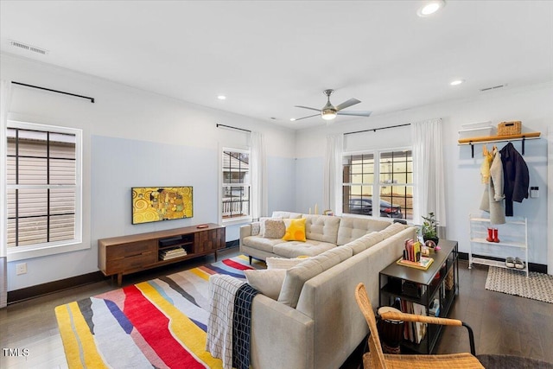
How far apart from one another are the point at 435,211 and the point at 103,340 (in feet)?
16.6

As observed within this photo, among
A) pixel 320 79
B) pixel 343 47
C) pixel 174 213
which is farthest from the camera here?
pixel 174 213

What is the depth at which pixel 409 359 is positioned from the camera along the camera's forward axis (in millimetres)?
1422

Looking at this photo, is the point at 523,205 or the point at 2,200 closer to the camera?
the point at 2,200

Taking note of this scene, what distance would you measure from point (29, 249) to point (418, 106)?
6421 millimetres

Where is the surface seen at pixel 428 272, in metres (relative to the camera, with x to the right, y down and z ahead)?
(1.31, 0.76, 2.11)

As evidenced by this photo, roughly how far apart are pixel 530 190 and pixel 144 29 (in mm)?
5511

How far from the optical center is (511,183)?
367cm

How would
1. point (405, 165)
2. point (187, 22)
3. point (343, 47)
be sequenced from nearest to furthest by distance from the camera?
point (187, 22), point (343, 47), point (405, 165)

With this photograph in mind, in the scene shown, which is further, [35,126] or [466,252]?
[466,252]

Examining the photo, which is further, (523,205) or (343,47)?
(523,205)

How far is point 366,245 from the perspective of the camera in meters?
2.31

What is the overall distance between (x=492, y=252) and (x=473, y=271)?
671mm

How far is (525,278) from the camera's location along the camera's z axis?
11.3 ft

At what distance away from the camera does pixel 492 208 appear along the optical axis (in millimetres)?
3758

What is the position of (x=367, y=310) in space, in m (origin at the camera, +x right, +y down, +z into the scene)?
(0.46, 0.63, 1.22)

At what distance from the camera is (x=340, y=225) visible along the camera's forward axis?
12.9 ft

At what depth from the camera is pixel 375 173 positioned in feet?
17.7

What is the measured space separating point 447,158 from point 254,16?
13.5 feet

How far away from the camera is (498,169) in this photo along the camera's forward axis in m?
3.70

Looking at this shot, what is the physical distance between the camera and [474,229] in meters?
4.21

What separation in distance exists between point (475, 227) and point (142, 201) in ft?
18.3

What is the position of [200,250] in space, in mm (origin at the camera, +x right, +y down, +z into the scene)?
(-1272, 1104, 4109)
